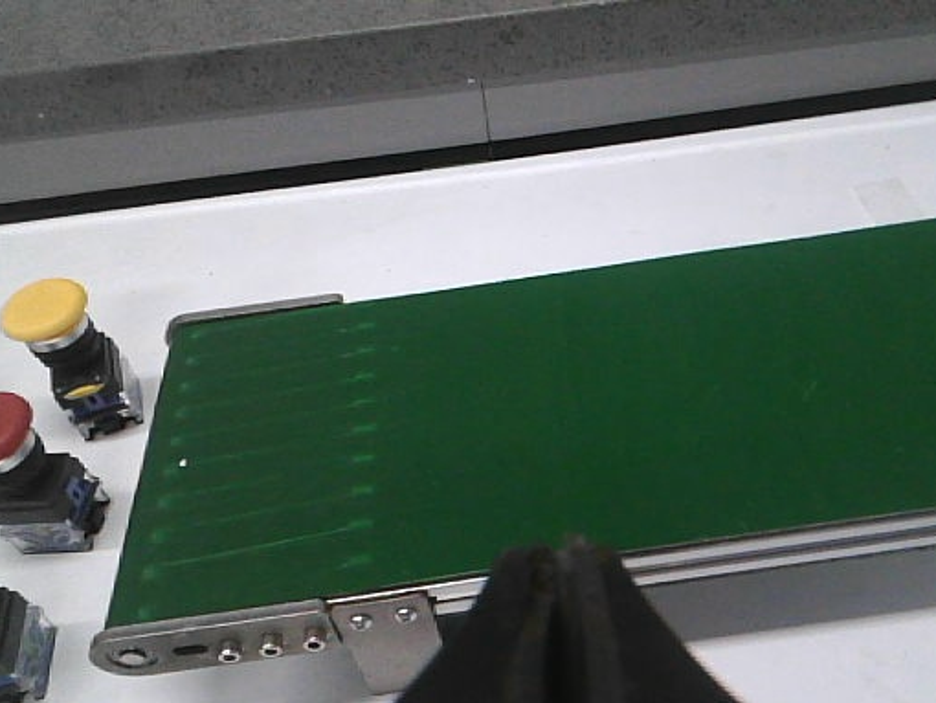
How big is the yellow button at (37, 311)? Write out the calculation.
Actual size ≈ 3.6 cm
Endpoints: (2, 311), (83, 311)
Size in pixels = 83 - 2 = 81 px
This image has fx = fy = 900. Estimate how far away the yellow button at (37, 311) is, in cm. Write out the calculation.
Distance = focal length · actual size / size in pixels = 900 · 3.6 / 81 = 40.0 cm
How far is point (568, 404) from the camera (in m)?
0.354
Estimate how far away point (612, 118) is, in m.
0.579
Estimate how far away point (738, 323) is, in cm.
37.5
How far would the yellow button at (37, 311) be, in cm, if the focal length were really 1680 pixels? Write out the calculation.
Distance = focal length · actual size / size in pixels = 1680 · 3.6 / 81 = 74.7 cm
